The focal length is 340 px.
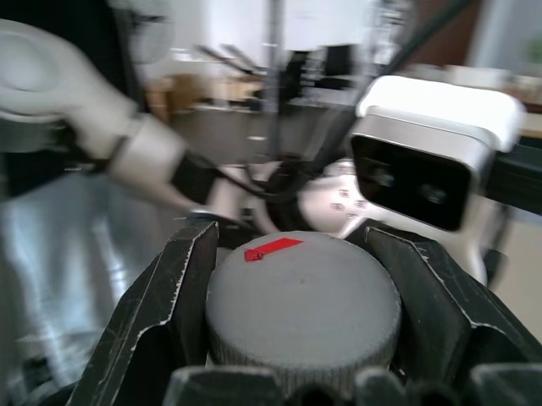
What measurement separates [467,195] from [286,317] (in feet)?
0.226

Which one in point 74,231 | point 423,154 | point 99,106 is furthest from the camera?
point 74,231

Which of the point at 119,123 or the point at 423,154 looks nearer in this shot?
the point at 423,154

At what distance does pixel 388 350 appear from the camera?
0.069m

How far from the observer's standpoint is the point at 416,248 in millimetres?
80

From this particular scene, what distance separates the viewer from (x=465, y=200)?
103 mm

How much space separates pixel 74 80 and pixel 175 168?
0.091 meters

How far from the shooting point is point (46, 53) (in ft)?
0.679

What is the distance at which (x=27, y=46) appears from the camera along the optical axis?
20.0 cm

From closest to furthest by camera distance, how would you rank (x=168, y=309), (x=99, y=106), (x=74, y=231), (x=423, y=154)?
(x=168, y=309), (x=423, y=154), (x=99, y=106), (x=74, y=231)

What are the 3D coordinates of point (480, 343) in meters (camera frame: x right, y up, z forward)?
(0.038, -0.026, 0.060)

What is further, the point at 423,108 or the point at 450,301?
the point at 423,108

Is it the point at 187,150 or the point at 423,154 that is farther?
the point at 187,150

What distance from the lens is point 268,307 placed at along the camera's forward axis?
7.5 centimetres

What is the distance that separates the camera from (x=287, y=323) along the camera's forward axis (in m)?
0.072

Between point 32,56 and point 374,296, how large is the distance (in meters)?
0.238

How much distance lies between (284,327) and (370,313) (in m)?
0.019

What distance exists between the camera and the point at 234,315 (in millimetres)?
73

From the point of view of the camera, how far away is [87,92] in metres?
0.228

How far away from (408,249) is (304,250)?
2.8cm

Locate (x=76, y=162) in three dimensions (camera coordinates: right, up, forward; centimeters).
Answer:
(-14.4, 3.0, 24.9)

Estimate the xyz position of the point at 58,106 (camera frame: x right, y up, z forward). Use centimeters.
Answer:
(-13.7, 6.3, 21.5)

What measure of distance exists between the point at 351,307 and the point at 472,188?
56 millimetres
